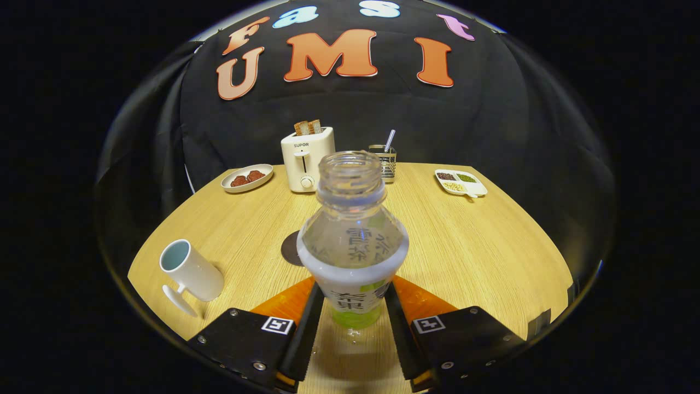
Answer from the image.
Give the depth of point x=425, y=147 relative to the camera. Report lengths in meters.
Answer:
about 0.613 m
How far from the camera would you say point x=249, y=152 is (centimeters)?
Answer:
about 68.2 cm
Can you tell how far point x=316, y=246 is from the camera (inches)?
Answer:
about 3.3 in
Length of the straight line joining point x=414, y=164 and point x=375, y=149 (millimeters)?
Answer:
about 212 mm
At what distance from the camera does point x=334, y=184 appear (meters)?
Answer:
about 0.070 m
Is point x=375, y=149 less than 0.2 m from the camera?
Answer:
no
